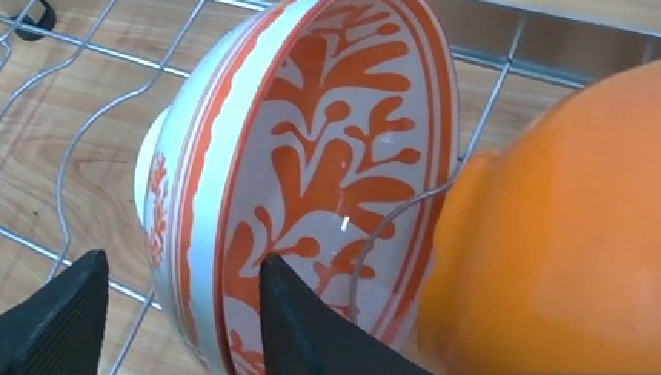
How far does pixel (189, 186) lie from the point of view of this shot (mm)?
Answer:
127 millimeters
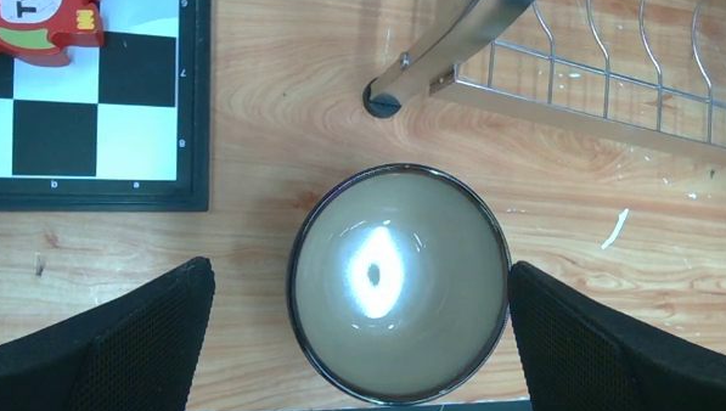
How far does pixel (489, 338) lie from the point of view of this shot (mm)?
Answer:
257 millimeters
